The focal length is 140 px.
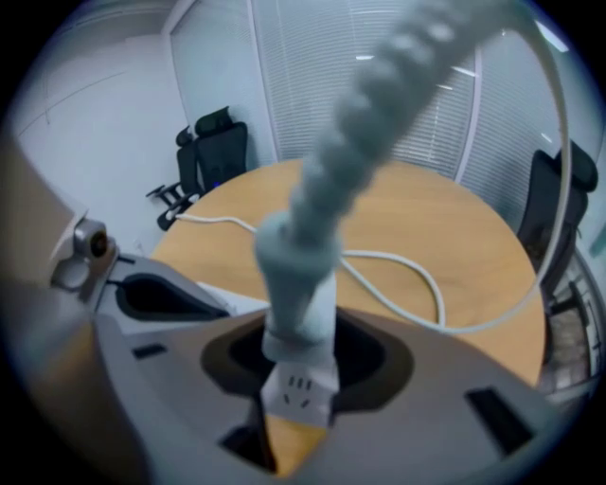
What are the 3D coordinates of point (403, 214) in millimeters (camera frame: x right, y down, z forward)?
(197, -49, 251)

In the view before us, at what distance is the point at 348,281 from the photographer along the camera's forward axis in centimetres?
16.5

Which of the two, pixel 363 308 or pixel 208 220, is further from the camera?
pixel 208 220

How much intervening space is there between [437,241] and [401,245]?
0.080m

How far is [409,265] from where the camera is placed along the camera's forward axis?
166mm

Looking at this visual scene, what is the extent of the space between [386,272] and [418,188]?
330mm

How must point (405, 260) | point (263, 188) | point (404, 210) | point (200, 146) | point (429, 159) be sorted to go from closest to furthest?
point (405, 260) < point (404, 210) < point (263, 188) < point (429, 159) < point (200, 146)

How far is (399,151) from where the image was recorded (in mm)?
559

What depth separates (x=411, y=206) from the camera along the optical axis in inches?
10.71

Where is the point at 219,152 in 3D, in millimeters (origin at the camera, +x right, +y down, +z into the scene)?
(-643, -646, 869)

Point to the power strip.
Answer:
(299, 395)

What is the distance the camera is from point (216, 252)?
0.228 m

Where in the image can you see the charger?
(301, 288)

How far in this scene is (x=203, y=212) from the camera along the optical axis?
357 mm

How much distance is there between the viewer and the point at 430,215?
0.794ft

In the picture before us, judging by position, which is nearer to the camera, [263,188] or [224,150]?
[263,188]

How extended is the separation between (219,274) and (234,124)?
1.089 meters

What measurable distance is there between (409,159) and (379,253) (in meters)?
0.688

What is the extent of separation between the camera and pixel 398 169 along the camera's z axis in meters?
0.462
